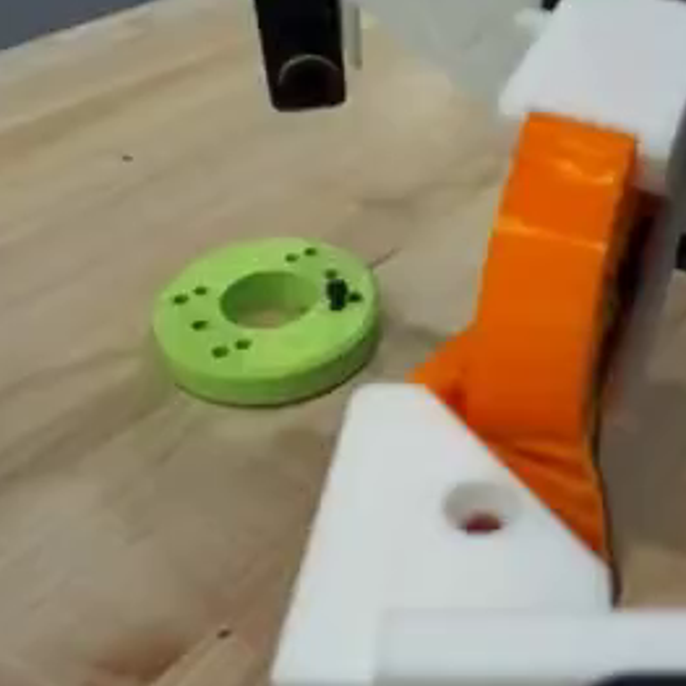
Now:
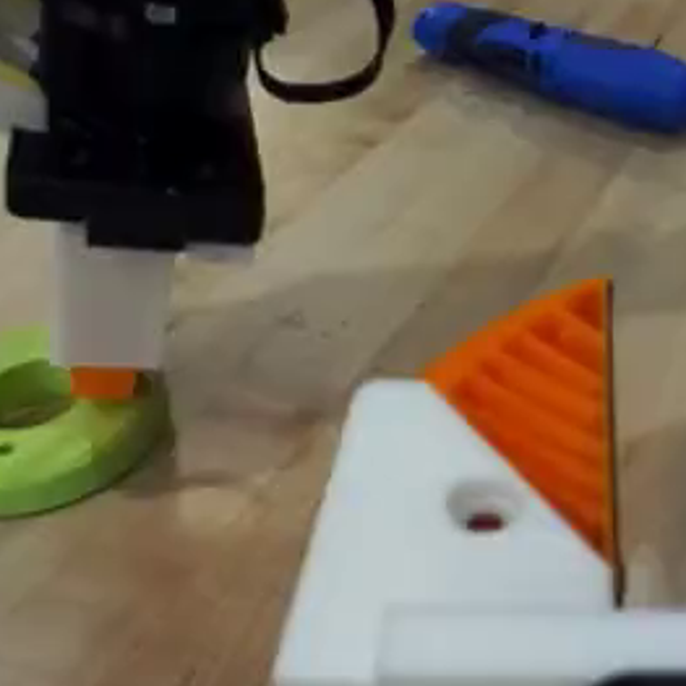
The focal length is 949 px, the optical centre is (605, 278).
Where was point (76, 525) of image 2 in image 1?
[294, 417]
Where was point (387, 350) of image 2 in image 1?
hidden
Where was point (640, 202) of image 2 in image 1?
out of view
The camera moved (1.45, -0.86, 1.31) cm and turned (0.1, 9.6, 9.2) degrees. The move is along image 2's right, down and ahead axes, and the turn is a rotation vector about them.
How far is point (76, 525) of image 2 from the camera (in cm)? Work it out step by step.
Match in image 1: (294, 417)
Lens distortion: small
With the camera's turn undone = (294, 417) rotated by (-0.1, -9.6, -9.2) degrees = (136, 493)
Shift in x = 136 - 76 = 60 px
Pixels from centre = 136 - 605 = -469 px
Depth = (focal length · move right - pixels from centre · move ahead) / shift = (949 · 1.45 - (-469) · 1.31) / 60 = (1376.05 - (-614.39)) / 60 = 1990.44 / 60 = 33.2 cm
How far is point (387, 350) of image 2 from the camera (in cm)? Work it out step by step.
Match in image 1: hidden, so can't triangulate
Depth ≈ 41.8 cm
